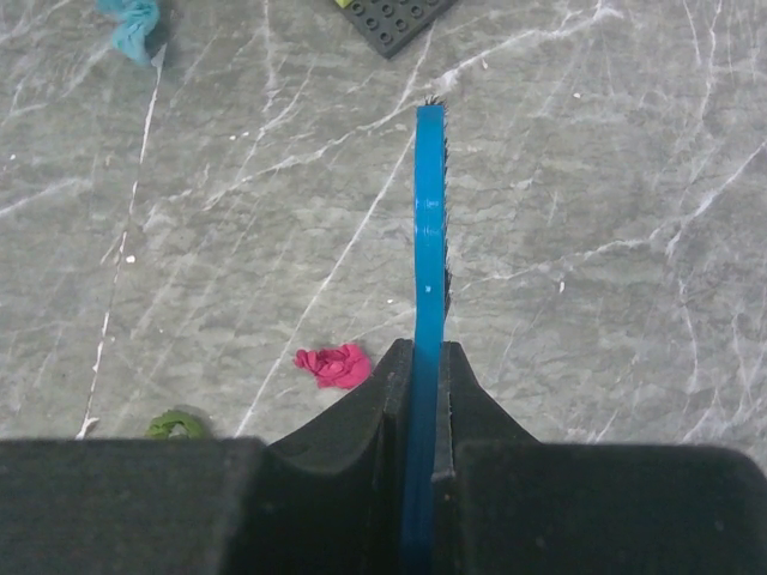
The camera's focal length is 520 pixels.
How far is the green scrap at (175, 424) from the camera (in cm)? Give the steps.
Actual span ~ 3.7 cm
Edges: (150, 425), (201, 423)
Apparent span = sqrt((201 - 150)**2 + (425 - 423)**2) = 51 px
Distance from the camera = focal length * actual span / apparent span = 520 * 3.7 / 51 = 37.7 cm
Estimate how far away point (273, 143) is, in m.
0.406
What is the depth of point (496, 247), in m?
0.397
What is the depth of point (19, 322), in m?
0.390
